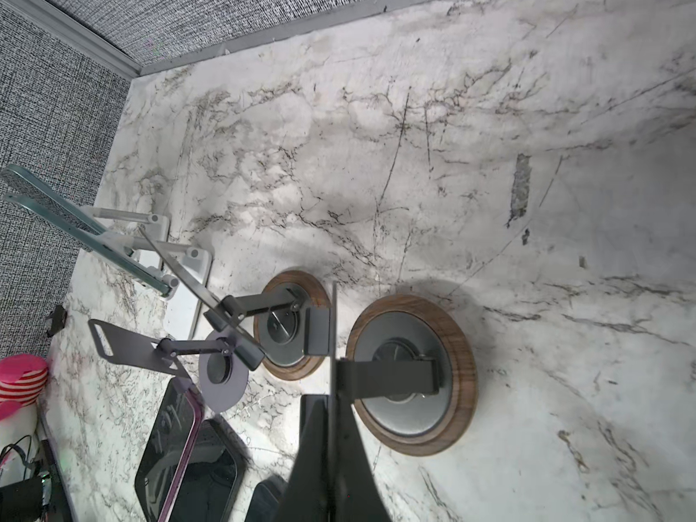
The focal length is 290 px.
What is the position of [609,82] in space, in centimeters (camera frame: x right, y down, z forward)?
(15.6, -10.0, 18.3)

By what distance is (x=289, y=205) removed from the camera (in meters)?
0.307

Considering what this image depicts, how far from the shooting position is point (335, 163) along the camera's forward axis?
284 mm

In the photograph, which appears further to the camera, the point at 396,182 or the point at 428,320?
the point at 396,182

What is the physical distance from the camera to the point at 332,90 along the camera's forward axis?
0.989ft

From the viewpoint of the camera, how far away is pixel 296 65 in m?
0.339

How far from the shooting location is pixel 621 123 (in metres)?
0.177

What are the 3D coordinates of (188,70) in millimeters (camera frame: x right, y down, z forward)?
(-285, -315, 491)

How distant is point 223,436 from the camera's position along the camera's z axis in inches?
11.74

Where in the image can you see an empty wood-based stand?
(411, 375)

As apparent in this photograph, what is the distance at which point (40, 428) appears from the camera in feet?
1.880

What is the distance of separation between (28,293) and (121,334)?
0.664 meters

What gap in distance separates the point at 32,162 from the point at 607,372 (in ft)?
3.061

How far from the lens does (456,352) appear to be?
0.180m

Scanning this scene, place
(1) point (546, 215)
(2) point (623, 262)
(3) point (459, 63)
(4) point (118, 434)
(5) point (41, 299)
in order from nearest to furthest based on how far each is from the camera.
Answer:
(2) point (623, 262)
(1) point (546, 215)
(3) point (459, 63)
(4) point (118, 434)
(5) point (41, 299)

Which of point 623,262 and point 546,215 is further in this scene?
point 546,215

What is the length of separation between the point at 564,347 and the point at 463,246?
78mm

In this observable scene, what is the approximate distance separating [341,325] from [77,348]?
2.011ft
